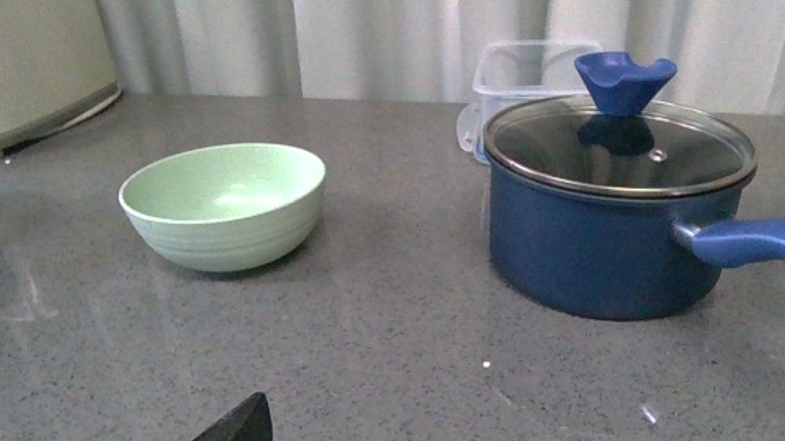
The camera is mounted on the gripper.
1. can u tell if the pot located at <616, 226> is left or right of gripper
right
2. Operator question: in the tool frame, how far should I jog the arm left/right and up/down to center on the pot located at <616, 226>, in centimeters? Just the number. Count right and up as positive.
7.4, -8.5
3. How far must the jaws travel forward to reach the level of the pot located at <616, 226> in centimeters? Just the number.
24.0
